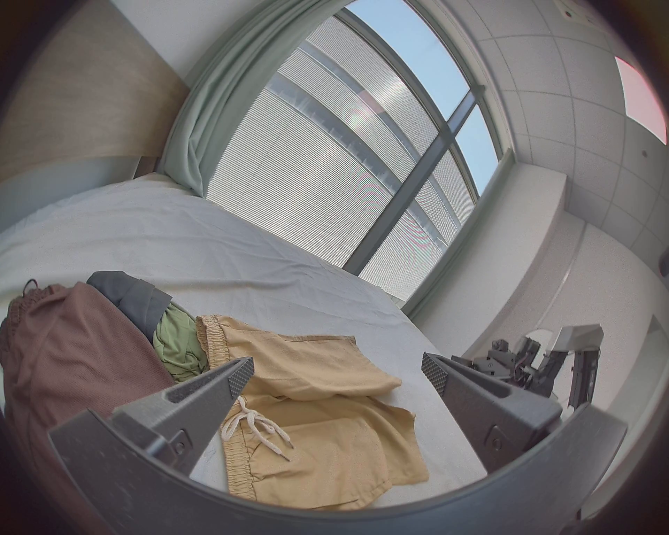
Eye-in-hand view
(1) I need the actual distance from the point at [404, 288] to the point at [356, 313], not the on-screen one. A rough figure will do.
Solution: About 1.39 meters
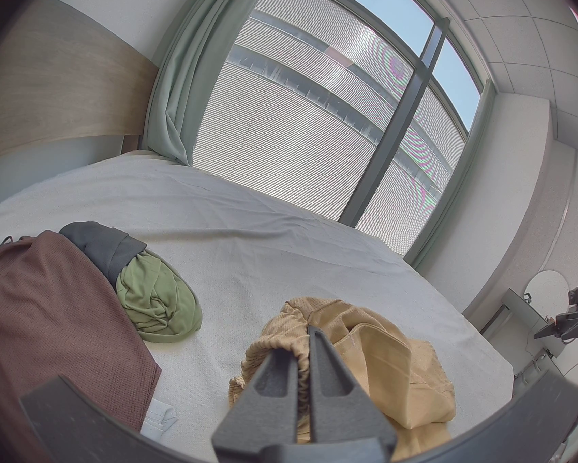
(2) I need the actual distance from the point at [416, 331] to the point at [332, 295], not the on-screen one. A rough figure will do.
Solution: About 0.29 meters
